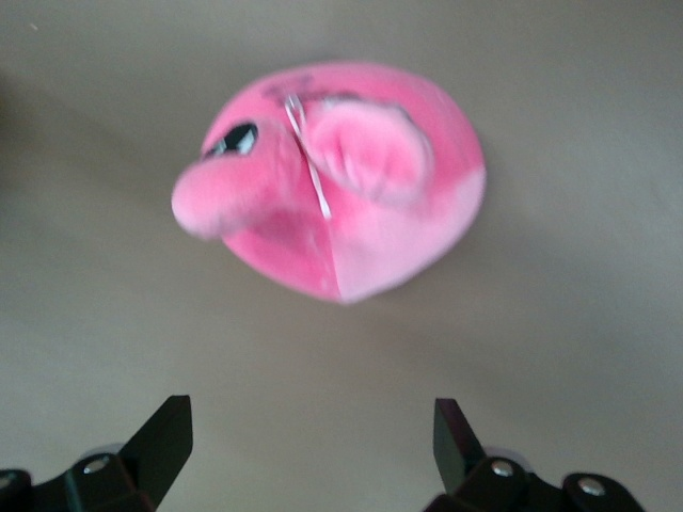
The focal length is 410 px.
Say the depth of point column 642, row 242. [millimeters] Digits only. 320
How much farther from the viewer is point column 218, row 421 than point column 359, row 350? [millimeters] Digits only. 64
In this picture, how far from the camera is point column 144, row 41? [millimeters] Digits only. 329
